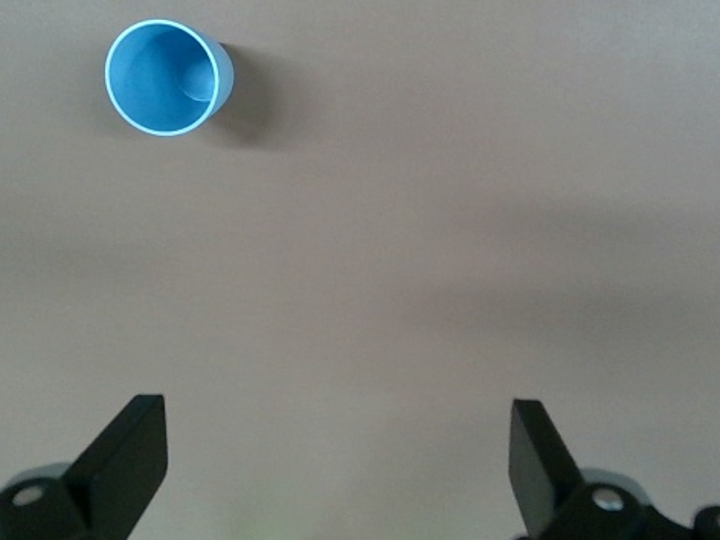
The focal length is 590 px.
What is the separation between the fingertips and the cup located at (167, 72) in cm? 39.8 cm
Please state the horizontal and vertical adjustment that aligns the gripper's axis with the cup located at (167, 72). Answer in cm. 16.4 cm left, 12.4 cm up
